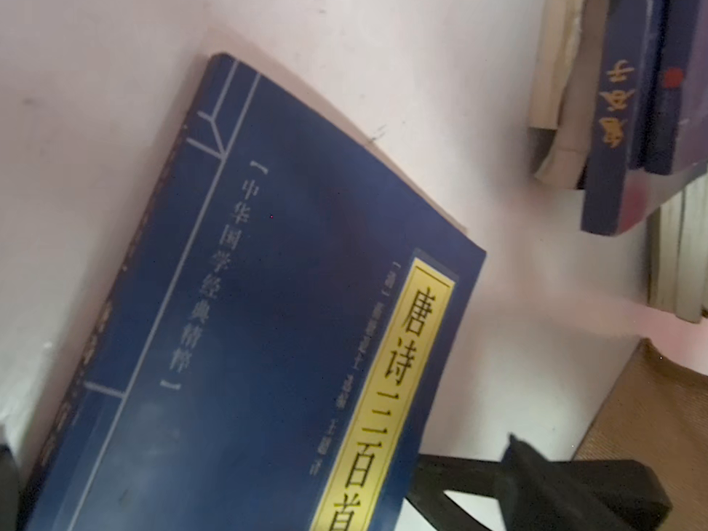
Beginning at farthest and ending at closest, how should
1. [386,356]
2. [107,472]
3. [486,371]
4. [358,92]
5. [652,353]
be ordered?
[652,353]
[486,371]
[386,356]
[358,92]
[107,472]

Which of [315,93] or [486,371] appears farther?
[486,371]

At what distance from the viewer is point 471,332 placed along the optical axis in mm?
223

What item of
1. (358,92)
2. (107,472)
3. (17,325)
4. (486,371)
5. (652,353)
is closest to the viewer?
(17,325)

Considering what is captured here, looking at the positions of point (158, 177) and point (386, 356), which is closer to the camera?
point (158, 177)

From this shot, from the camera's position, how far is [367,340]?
0.528 feet

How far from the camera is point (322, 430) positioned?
0.512ft

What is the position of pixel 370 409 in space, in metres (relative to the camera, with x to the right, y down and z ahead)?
(0.003, 0.043, 0.172)

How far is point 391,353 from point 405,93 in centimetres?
7.9

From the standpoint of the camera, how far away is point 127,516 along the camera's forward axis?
0.366ft

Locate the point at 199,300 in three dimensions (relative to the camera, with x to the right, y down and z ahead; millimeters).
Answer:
(-36, 7, 109)

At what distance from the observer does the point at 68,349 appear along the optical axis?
0.304 ft

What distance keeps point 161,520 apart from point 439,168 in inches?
5.07

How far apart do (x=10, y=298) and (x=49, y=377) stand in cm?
1.8

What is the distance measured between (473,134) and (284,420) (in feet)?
0.374

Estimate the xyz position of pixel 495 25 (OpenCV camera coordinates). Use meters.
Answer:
(0.049, -0.080, 0.178)

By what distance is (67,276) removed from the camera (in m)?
0.088

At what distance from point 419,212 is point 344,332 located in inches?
1.74

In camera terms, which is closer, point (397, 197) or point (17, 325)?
point (17, 325)

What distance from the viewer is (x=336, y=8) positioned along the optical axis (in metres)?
0.119

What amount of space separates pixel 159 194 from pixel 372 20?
0.247 ft

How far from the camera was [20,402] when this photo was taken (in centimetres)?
8.8

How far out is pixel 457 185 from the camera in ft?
0.609
